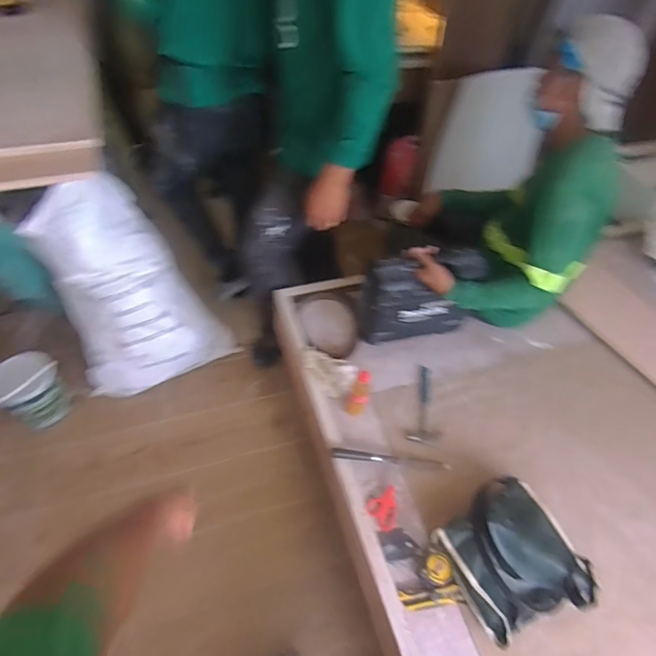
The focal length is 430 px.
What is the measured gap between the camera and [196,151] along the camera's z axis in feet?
4.431

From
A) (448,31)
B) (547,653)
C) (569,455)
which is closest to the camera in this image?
(547,653)

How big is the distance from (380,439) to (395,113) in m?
1.384

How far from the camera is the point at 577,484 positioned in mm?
1131

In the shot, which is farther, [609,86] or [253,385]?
[253,385]

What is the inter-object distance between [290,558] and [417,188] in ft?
5.309

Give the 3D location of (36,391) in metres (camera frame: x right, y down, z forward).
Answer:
(-0.902, 0.195, 1.338)

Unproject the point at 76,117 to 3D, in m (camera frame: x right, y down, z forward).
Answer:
(-0.683, -0.571, 1.175)

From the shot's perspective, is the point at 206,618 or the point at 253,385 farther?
the point at 253,385

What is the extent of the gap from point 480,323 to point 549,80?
728mm

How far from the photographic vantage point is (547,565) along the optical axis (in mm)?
902

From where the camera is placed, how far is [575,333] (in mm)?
1394

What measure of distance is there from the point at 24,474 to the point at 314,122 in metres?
1.368

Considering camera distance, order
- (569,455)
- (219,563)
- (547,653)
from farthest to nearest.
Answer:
(219,563), (569,455), (547,653)

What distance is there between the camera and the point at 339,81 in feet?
2.917

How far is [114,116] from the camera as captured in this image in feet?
5.562

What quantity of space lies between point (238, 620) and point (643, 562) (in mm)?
1034

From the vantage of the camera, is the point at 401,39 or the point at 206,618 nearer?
the point at 206,618

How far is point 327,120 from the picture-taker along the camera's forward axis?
975mm

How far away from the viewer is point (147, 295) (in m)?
1.335

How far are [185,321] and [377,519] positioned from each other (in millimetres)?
870

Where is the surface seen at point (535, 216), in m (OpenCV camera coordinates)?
(0.524, -0.280, 1.089)

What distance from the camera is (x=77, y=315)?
4.467ft
